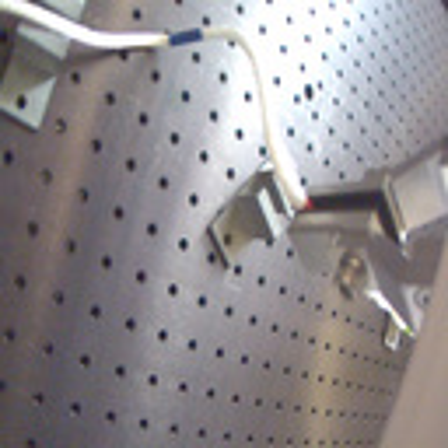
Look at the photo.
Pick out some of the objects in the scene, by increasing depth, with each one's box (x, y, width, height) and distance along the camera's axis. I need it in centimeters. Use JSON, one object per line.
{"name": "metal bracket", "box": [0, 0, 88, 130], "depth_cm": 18.5}
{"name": "metal bracket", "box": [210, 164, 84, 102], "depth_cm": 25.6}

